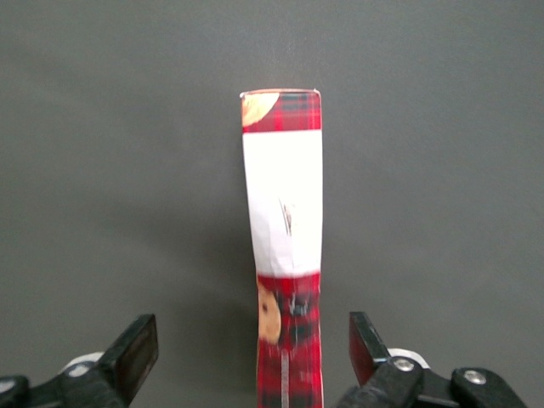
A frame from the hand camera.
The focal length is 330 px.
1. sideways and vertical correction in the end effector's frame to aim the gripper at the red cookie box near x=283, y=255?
right 1.7 centimetres; up 2.4 centimetres
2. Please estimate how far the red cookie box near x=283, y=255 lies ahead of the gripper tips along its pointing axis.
roughly 1.9 centimetres
